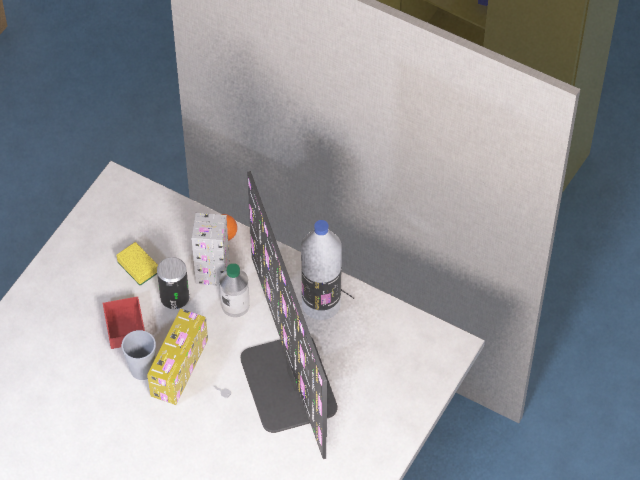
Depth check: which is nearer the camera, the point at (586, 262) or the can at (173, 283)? The can at (173, 283).
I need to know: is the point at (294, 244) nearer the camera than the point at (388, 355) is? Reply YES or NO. NO.
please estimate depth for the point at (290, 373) Roughly 4.31 meters.
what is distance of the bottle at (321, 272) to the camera Roughly 4.27 meters.
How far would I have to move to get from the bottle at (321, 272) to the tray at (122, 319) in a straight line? Roughly 0.49 meters.
